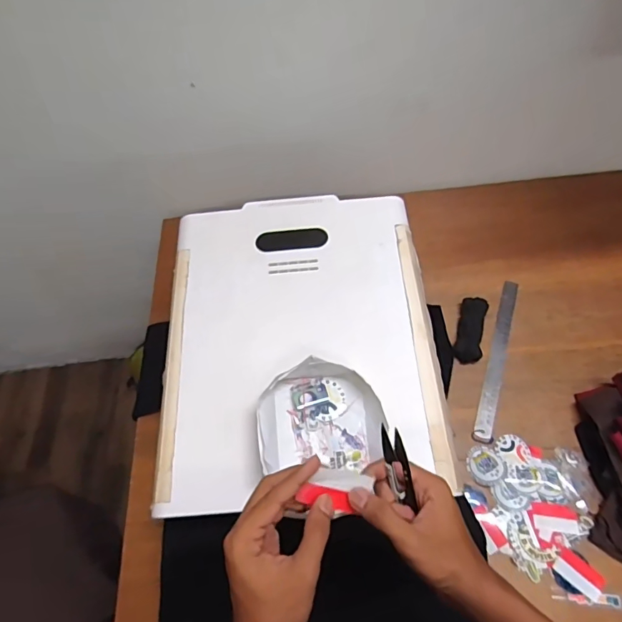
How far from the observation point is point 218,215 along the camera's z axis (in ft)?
2.69

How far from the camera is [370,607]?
0.64m

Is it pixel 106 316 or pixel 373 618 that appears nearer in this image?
pixel 373 618

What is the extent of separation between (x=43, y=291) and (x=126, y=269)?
322 millimetres

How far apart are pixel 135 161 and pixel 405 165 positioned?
44.25 inches

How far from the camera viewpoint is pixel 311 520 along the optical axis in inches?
15.08

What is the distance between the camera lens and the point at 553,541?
2.245 ft

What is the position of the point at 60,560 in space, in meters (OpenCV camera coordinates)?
(-0.528, 0.525, 0.962)

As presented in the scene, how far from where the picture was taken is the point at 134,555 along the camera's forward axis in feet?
2.35

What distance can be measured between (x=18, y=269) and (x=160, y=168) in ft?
2.18

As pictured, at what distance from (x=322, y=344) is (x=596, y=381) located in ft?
1.65

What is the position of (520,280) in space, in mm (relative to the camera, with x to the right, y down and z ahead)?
(418, -60, 908)

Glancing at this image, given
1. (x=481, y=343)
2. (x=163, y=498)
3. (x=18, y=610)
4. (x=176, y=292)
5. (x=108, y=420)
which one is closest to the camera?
(x=163, y=498)

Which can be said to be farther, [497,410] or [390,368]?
[497,410]

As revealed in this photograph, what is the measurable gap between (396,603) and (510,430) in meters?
0.33

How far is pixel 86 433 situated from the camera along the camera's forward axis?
1.66m

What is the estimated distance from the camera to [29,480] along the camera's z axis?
5.069 ft

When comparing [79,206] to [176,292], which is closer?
[176,292]

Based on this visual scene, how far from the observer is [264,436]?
0.57m

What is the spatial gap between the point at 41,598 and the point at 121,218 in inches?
51.48

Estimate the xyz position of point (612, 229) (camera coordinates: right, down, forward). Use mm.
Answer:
(637, -171, 964)

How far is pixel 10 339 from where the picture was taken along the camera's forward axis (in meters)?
1.75

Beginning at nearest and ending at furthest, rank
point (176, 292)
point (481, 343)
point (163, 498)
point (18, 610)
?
point (163, 498)
point (176, 292)
point (481, 343)
point (18, 610)
